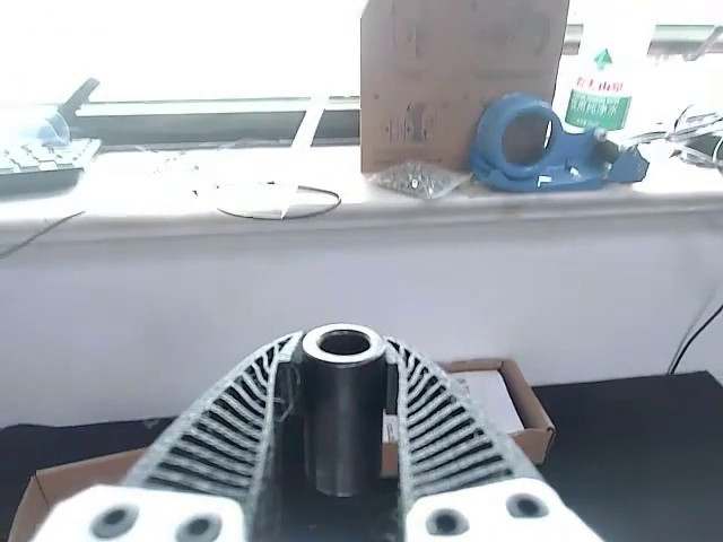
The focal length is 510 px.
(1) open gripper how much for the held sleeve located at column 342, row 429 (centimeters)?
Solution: 2.1 cm
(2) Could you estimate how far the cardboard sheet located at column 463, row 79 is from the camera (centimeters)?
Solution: 46.3 cm
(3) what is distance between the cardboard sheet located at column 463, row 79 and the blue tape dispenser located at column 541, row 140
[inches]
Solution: 3.6 in
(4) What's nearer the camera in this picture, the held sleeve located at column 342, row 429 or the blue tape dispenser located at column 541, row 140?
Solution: the held sleeve
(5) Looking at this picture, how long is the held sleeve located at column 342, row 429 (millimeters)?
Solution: 44 mm
